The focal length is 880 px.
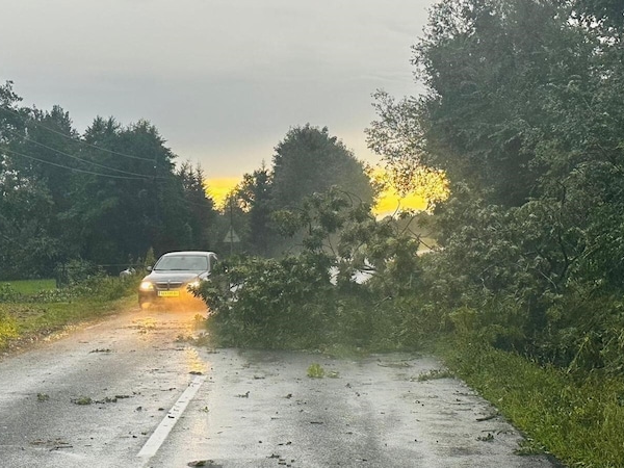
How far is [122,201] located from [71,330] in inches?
1992

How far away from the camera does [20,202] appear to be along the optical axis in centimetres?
5252

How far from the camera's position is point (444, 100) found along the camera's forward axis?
3265cm

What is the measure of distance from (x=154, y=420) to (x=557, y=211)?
10133mm

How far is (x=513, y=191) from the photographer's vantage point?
95.9 feet

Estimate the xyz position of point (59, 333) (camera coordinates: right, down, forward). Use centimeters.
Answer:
(-575, 226, 2000)

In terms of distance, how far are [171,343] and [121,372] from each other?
4.13 meters

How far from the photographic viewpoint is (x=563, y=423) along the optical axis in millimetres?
8690

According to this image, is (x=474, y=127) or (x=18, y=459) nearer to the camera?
(x=18, y=459)

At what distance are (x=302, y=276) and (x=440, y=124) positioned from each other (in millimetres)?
16158

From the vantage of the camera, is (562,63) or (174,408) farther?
(562,63)

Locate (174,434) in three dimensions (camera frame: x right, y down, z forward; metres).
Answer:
(-1.37, 1.99, 8.71)

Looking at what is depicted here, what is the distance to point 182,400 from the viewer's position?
10.8 metres

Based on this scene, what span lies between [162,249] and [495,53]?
144ft

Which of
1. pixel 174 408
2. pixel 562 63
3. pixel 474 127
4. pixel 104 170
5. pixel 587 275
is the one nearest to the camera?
pixel 174 408

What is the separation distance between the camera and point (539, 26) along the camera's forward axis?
97.4 ft

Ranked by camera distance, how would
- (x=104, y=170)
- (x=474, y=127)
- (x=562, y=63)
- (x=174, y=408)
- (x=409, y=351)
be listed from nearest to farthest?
1. (x=174, y=408)
2. (x=409, y=351)
3. (x=562, y=63)
4. (x=474, y=127)
5. (x=104, y=170)

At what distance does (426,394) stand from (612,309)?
11.2 feet

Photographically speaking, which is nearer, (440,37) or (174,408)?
(174,408)

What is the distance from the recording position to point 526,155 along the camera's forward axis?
94.4ft

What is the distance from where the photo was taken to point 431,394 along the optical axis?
1165cm

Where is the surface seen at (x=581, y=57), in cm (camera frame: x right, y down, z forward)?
(803, -524, 2597)

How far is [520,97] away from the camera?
27.7 metres
